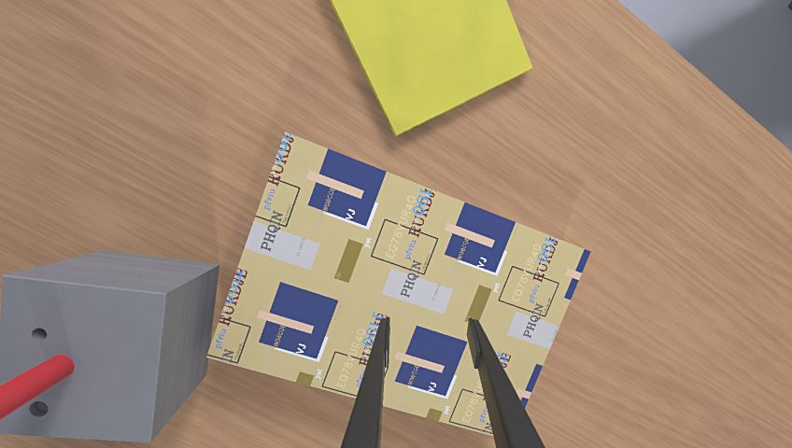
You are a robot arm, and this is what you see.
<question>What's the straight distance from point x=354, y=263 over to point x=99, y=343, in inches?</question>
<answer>5 in</answer>
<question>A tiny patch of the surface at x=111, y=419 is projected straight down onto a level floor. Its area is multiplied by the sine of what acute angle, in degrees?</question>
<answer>90°</answer>
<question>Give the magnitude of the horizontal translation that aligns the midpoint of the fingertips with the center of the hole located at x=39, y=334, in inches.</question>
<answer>7 in</answer>
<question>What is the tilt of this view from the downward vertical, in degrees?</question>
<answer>9°</answer>
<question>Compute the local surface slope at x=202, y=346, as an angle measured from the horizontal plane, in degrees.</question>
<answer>90°</answer>
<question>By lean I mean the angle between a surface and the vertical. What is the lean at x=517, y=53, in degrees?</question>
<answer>90°</answer>
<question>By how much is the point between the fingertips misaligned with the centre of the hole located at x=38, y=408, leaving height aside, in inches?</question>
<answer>7 in</answer>
